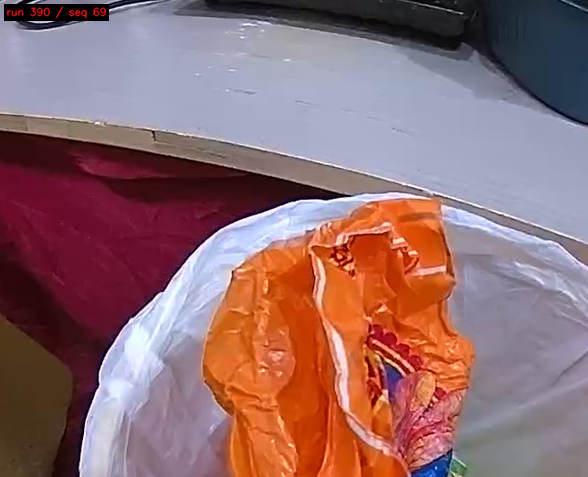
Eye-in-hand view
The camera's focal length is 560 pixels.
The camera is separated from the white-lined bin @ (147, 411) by 0.21 m.
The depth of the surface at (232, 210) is 0.47 m.
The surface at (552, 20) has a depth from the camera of 0.34 m.
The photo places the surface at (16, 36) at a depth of 0.52 m.
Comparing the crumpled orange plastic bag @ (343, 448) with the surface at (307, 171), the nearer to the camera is the crumpled orange plastic bag @ (343, 448).
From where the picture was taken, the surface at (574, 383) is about 0.26 m away.
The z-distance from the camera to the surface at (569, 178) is 0.31 m.
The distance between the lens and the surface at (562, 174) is 0.31 m.
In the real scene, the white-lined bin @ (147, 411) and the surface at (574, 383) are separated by 0.21 m, point to point.
